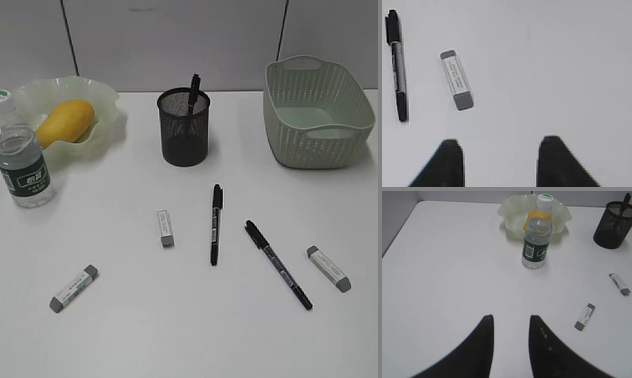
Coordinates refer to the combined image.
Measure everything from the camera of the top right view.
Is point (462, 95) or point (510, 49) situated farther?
point (510, 49)

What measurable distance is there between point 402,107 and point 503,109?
0.089 metres

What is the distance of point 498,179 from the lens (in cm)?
35.7

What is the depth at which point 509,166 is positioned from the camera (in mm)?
363

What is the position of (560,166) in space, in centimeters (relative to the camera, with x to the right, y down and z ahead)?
(1.2, 1.7, 10.0)

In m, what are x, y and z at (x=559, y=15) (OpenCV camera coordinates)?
(0.055, -0.082, 0.461)

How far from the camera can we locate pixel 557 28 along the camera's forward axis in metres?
0.451

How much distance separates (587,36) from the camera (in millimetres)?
444

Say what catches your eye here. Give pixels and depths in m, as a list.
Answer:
- eraser (457,79): 0.405 m

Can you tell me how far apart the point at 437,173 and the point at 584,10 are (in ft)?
1.295

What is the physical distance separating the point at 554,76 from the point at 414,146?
14.2 cm

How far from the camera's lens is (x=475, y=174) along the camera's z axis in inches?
14.17

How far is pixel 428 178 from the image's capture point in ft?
0.312

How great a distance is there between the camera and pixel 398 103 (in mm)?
394

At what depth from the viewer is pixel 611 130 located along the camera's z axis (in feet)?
1.247

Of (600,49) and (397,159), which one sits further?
(600,49)

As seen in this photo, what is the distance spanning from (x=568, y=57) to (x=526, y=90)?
56 mm

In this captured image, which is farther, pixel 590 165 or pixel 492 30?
pixel 492 30
